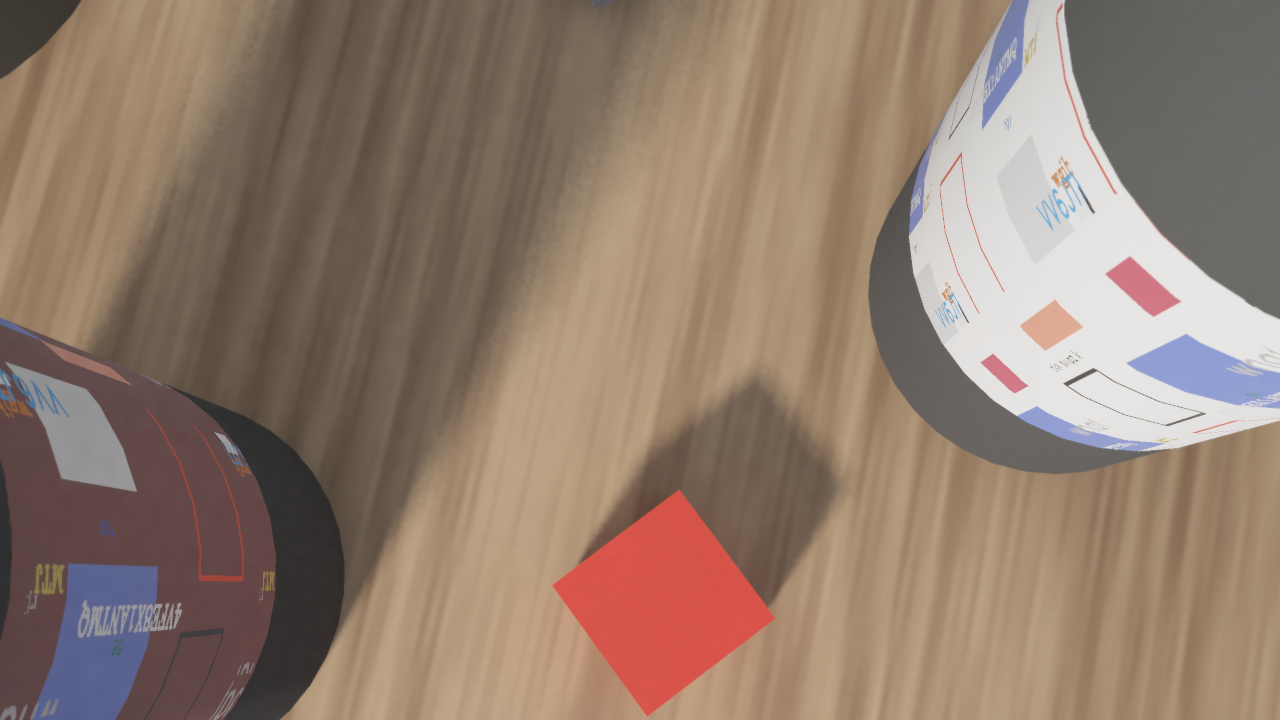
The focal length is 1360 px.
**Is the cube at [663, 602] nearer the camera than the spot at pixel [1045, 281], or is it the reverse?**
spot at pixel [1045, 281]

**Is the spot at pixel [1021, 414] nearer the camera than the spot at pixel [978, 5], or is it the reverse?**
spot at pixel [1021, 414]

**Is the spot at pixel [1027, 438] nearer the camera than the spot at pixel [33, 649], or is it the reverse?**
spot at pixel [33, 649]

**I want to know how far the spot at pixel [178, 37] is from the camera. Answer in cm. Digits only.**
23.9

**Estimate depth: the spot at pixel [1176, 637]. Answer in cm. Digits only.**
21.9

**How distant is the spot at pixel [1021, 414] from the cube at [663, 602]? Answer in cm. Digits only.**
5.8

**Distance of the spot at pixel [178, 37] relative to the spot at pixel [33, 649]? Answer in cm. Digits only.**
15.2

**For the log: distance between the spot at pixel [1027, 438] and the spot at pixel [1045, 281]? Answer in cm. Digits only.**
5.9

